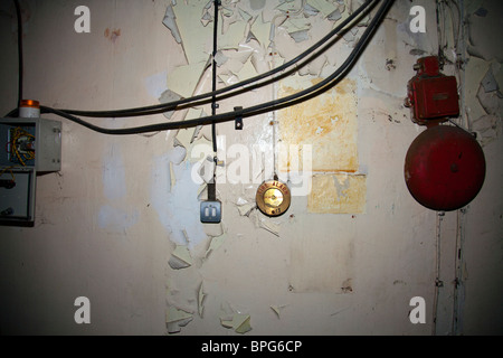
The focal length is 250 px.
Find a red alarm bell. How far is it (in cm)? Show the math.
Pixel: (439, 144)
Opposite edges: (426, 57), (451, 209)
Apparent span = √((451 − 426)² + (209 − 57)²) = 154 px
Real span ≈ 23.0 cm
Depth = focal length × real span ÷ apparent span = 250 × 23.0 ÷ 154 = 37.3 cm
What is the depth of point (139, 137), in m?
0.412
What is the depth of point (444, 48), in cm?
39.2
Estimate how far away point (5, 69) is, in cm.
44.0
